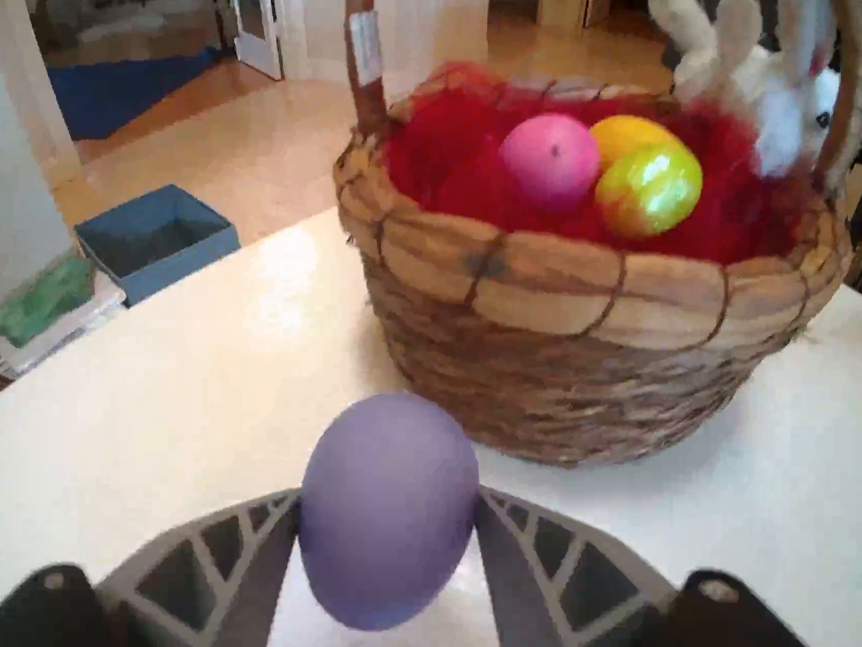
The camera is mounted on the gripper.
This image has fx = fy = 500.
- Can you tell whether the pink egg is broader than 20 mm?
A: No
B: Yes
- B
